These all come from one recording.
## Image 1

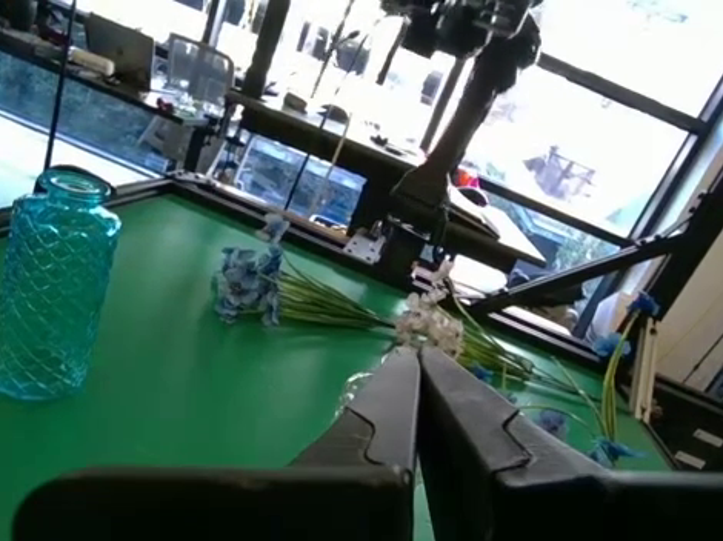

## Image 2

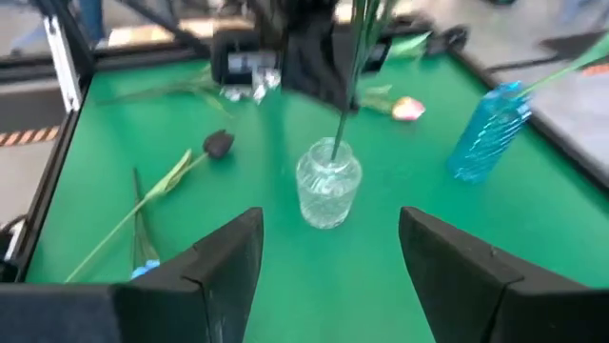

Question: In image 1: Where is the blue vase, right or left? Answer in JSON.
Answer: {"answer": "left"}

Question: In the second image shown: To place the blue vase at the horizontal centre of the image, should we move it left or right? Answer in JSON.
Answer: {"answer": "left"}

